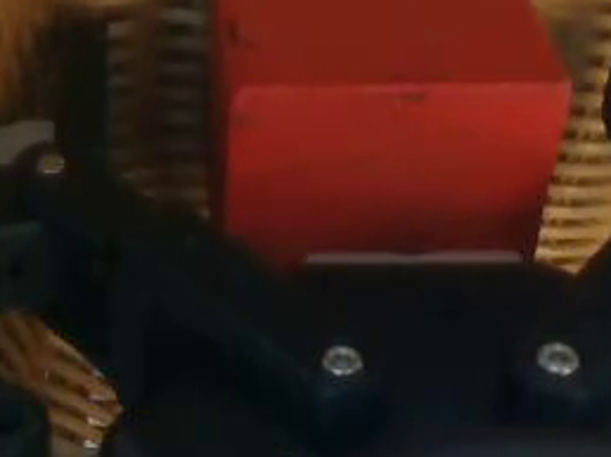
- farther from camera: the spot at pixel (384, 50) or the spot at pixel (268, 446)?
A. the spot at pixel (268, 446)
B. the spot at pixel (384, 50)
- B.
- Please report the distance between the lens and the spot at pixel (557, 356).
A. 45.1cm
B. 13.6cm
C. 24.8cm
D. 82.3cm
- B.
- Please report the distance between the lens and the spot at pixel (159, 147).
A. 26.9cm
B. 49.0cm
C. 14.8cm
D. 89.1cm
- A.
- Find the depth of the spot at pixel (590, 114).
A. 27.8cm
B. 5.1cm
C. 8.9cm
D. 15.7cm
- A.
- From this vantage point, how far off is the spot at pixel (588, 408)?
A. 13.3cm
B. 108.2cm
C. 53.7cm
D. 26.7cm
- A.
